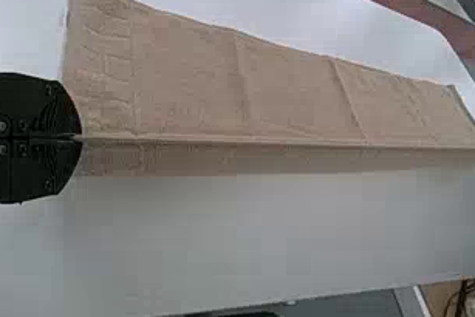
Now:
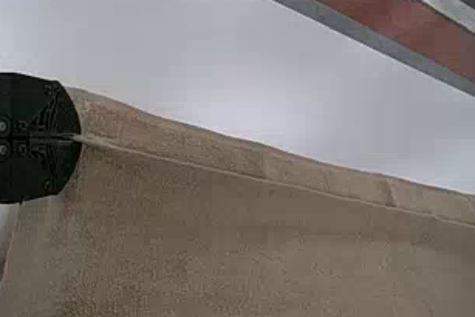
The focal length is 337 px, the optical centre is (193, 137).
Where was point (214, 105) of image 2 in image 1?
[193, 6]
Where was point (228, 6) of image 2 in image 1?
out of view
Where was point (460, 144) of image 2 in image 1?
[389, 42]
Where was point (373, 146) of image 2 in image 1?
[319, 39]
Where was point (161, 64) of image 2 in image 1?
out of view
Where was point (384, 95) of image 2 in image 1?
[324, 5]
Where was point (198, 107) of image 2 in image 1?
[182, 6]
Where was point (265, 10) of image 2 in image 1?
out of view
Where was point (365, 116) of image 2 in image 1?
[311, 19]
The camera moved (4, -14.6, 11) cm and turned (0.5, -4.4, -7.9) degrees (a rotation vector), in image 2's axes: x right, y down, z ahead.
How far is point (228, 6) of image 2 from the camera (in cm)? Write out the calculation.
Same point in image 1: out of view, so can't triangulate
Depth ≈ 44.6 cm
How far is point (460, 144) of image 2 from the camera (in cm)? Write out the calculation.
Same point in image 1: (389, 42)
Lens distortion: small
Without the rotation = (389, 42) rotated by (-0.5, 4.4, 7.9) degrees = (437, 71)
Parallax in y = 71 − 144 = -73 px
Pixels from centre = 71 − 137 = -66 px
Depth = (focal length × move down − pixels from centre × move ahead) / parallax = (337 × (-14.6) − (-66) × 11) / (-73) = (-4920.2 − (-726)) / (-73) = -4194.2 / (-73) = 57.5 cm
